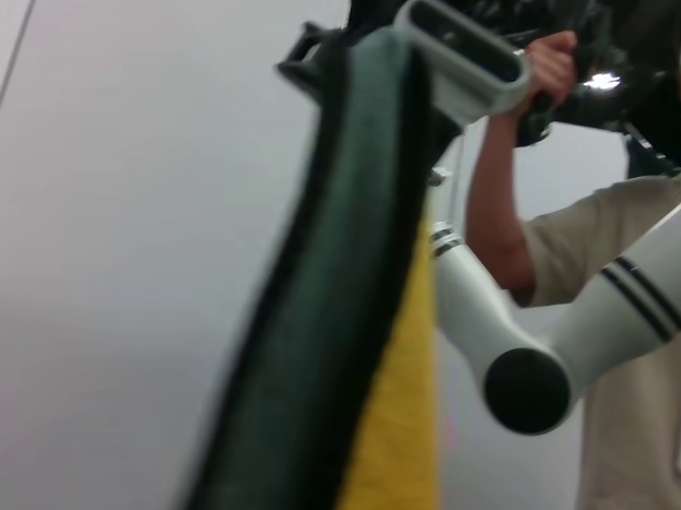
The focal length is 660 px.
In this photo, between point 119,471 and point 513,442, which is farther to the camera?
point 513,442

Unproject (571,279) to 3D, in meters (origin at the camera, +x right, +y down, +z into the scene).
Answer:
(0.265, 0.028, 0.773)

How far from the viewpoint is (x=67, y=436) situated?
768 mm

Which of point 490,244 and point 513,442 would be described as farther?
point 513,442

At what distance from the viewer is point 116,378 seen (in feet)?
2.605

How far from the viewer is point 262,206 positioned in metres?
0.880

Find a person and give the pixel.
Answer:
[602,246]

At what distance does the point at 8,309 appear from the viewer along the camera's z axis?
2.549 feet

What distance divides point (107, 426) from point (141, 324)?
0.405ft

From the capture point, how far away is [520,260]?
0.765m

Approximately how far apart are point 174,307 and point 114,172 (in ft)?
0.611

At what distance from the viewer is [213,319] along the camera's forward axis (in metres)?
0.838

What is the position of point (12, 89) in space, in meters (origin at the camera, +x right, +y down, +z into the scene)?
(-0.402, -0.204, 0.822)

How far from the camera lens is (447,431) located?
3.174ft

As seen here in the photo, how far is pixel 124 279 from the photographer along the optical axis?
817mm

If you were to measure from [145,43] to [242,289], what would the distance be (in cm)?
34.6

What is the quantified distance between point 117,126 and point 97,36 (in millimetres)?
121

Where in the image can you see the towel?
(319, 322)

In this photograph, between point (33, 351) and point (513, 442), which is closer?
point (33, 351)
